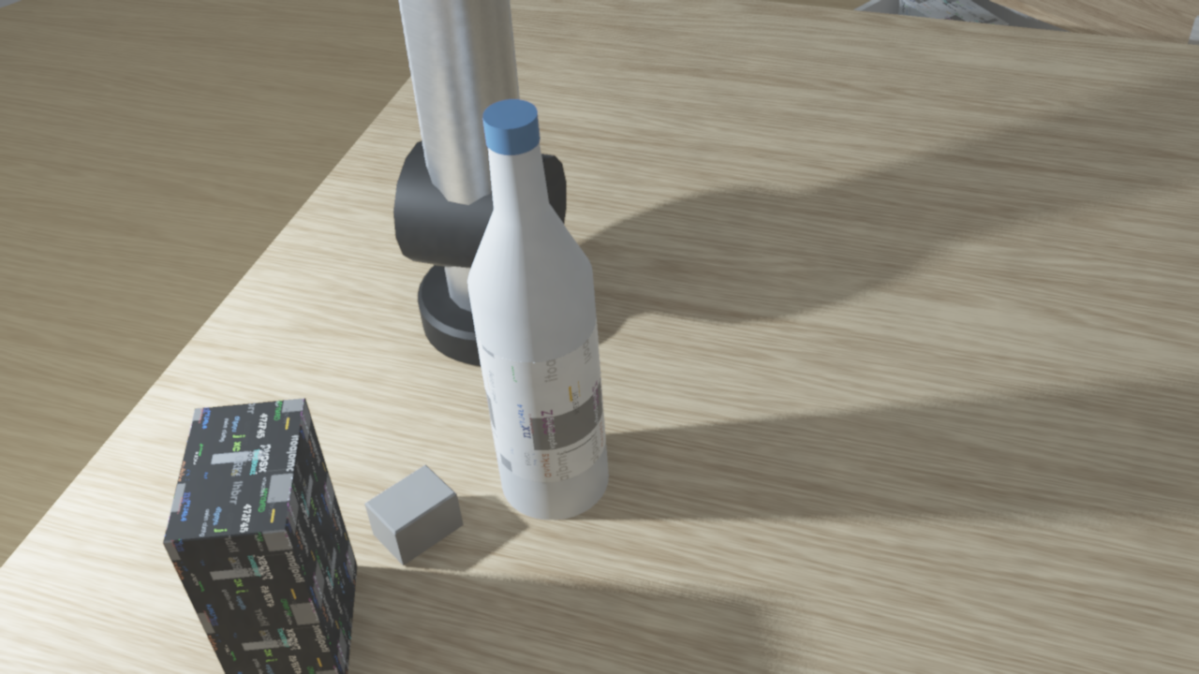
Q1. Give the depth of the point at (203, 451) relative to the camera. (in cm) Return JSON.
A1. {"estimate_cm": 68.7}

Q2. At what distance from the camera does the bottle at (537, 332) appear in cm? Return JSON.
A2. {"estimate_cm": 72.6}

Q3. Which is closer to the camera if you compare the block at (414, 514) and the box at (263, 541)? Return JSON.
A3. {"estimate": "box"}

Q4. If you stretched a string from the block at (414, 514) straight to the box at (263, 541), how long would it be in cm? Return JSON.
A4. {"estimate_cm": 17.0}

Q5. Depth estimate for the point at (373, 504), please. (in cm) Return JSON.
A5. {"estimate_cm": 81.5}

